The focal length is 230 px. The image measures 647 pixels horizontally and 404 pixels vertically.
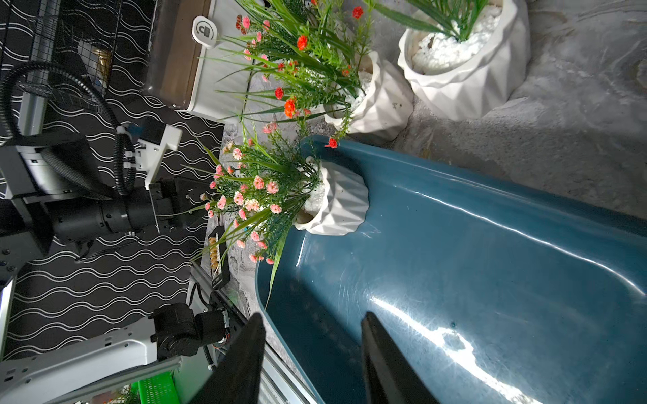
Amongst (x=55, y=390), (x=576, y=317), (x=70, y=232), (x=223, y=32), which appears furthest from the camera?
(x=223, y=32)

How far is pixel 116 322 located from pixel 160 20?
0.721 m

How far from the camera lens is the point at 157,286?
67.2 centimetres

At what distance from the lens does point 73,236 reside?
11.40 inches

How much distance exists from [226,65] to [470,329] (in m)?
0.648

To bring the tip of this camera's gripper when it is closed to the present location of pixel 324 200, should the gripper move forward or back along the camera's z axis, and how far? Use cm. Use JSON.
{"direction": "forward", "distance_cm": 16.0}

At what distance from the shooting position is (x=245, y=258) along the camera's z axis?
1.679ft

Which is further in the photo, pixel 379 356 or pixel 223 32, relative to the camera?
pixel 223 32

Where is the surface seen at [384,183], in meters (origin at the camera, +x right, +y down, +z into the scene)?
(0.090, -0.017, 0.292)

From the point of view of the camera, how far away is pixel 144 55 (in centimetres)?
59.2

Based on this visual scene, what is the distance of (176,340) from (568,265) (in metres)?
0.563

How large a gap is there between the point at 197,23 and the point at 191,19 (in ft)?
0.092

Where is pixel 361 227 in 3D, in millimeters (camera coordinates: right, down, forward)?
(64, 36, 307)

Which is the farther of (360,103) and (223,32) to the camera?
(223,32)

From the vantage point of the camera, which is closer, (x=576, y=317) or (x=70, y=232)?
(x=576, y=317)

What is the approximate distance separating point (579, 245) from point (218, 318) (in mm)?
581

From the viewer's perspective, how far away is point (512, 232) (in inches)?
7.78

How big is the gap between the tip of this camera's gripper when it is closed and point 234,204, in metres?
0.177

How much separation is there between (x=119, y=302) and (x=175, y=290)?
0.431ft

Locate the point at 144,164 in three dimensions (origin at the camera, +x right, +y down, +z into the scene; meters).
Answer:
(-0.241, -0.045, 0.321)

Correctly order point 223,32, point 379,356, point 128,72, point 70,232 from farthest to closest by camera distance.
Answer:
point 128,72
point 223,32
point 70,232
point 379,356

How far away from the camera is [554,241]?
18.0 cm

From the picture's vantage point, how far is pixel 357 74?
0.233 meters

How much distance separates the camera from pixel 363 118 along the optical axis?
0.819 ft

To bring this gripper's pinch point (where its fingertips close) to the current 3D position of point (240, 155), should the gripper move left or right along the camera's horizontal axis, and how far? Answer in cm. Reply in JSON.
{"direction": "left", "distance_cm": 7.1}

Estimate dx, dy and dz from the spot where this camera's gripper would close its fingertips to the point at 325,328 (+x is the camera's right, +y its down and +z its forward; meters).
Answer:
(0.014, 0.118, 0.219)

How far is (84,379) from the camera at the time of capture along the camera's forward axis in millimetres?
352
